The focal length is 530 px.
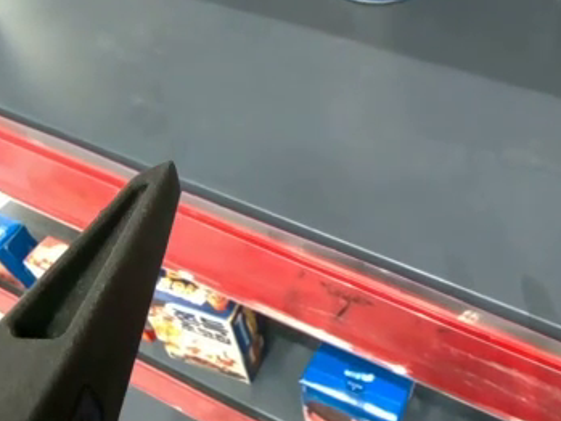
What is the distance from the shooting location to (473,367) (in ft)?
0.706

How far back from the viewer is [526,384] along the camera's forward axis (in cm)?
20.6

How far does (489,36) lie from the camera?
31.5cm

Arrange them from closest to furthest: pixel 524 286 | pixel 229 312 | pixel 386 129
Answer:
pixel 524 286, pixel 386 129, pixel 229 312

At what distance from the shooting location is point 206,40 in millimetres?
325

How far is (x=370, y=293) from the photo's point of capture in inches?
8.87

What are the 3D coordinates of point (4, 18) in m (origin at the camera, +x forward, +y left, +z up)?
(0.349, 0.172, 0.121)

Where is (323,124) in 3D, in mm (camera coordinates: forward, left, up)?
(278, -24, 46)

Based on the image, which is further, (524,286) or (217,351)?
(217,351)

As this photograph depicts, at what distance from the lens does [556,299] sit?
20.5cm

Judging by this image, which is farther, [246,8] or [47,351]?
[246,8]

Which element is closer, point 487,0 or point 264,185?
point 264,185

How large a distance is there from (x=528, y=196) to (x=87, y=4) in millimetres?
297

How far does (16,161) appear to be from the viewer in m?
0.293

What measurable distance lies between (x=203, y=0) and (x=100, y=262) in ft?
0.966

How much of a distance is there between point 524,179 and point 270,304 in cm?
13.9

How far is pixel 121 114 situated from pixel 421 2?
0.205 meters

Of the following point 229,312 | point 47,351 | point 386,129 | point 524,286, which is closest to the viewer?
point 47,351

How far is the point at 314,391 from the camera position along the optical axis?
445 mm

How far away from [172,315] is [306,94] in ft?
0.953

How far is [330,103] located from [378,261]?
0.337ft

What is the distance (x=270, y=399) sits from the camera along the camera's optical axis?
52.5 centimetres

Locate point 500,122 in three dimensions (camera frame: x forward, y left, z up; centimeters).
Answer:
(26.9, -11.8, 4.7)
